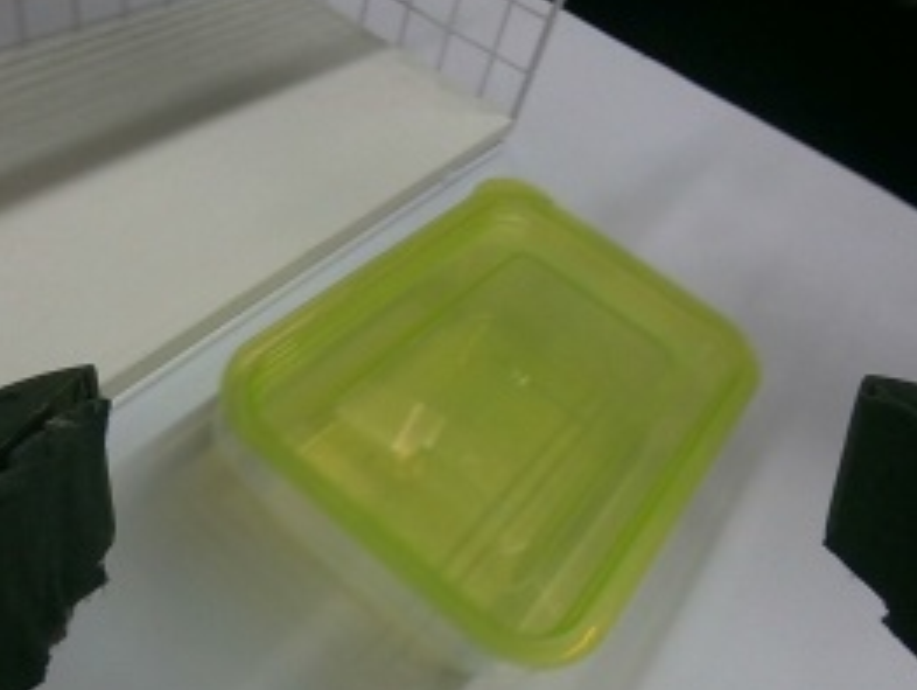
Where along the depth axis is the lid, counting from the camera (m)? Roughly 0.268 meters from the viewpoint.
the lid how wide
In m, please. 0.110 meters, roughly.
